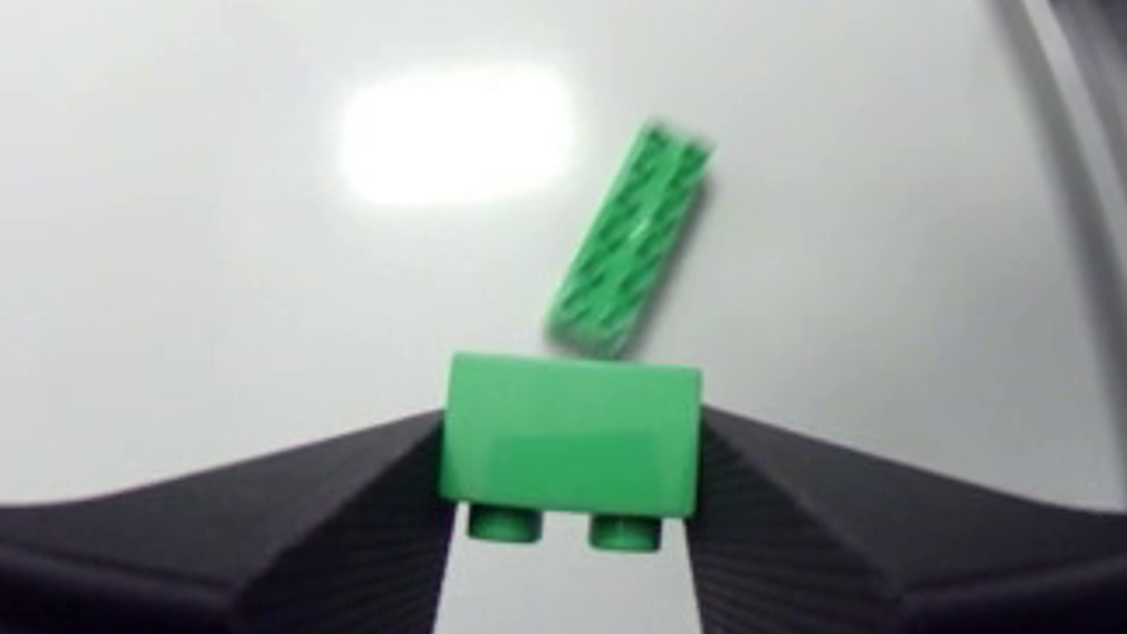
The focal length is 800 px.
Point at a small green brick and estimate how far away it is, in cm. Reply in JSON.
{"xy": [572, 432], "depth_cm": 9.2}
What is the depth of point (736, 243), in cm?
32.7
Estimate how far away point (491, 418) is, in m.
0.094
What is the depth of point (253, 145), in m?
0.337
